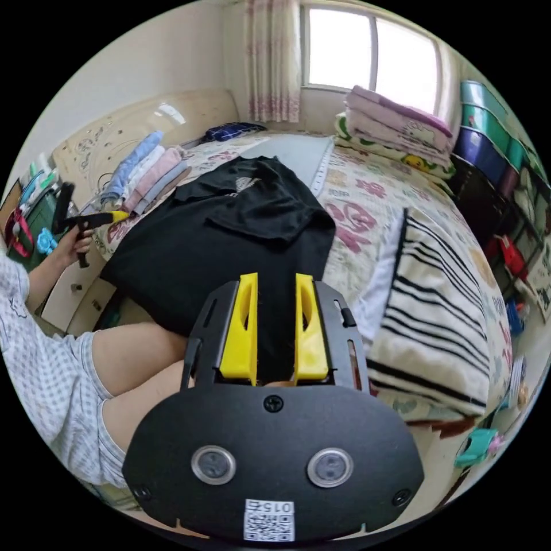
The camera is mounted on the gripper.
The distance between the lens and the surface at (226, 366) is 6.1 cm.
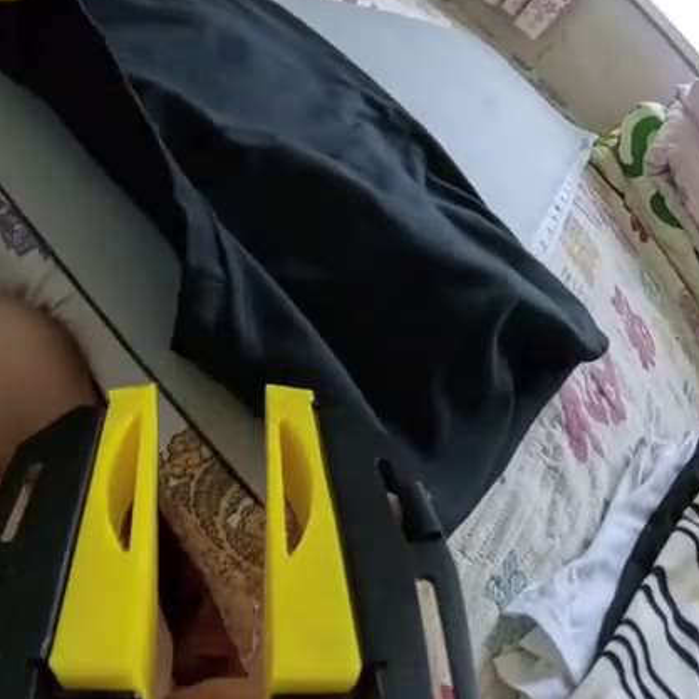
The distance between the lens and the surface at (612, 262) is 87.7 cm.
